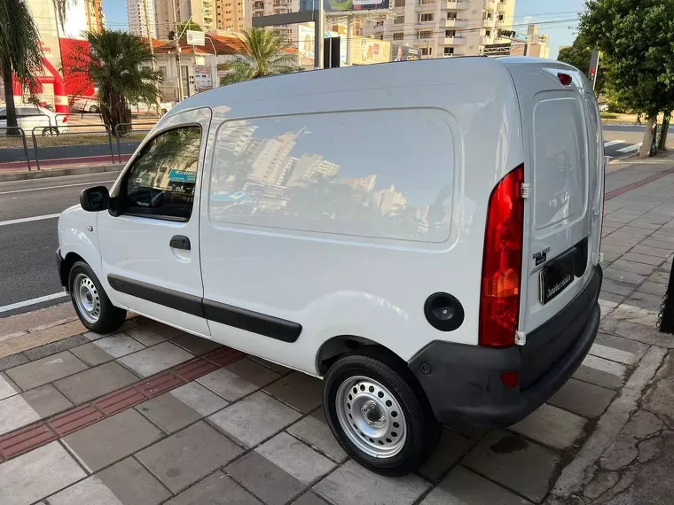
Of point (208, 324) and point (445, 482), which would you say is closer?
point (445, 482)

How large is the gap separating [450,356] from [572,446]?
1218 millimetres

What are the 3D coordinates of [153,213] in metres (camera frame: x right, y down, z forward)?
(-1.26, -0.27, 3.60)

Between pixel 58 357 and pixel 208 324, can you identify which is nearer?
pixel 208 324

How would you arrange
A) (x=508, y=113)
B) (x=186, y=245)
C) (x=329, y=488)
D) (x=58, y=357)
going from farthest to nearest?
(x=58, y=357) → (x=186, y=245) → (x=329, y=488) → (x=508, y=113)

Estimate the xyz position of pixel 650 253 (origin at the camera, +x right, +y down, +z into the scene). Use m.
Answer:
(4.11, 0.02, 6.85)

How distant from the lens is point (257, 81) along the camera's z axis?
2984mm

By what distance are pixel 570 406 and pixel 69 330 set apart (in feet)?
13.1

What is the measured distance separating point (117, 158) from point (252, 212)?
17.9 metres

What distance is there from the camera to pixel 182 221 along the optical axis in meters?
3.36

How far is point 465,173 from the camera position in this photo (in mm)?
2174

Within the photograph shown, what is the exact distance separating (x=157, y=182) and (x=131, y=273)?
725 mm

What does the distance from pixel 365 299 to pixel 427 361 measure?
1.35 ft

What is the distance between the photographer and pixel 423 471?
2750 millimetres

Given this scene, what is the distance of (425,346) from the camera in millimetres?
2379

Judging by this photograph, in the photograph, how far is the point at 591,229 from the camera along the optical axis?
118 inches

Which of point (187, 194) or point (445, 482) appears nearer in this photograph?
point (445, 482)

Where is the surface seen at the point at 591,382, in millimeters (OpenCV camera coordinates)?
(1769, 905, 3637)

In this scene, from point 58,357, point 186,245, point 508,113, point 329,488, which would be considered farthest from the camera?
point 58,357

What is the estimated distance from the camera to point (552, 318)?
2.55 metres

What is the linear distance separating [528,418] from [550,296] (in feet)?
3.54

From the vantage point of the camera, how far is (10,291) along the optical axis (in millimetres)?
5531

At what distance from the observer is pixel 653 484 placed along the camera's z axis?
2.66 m
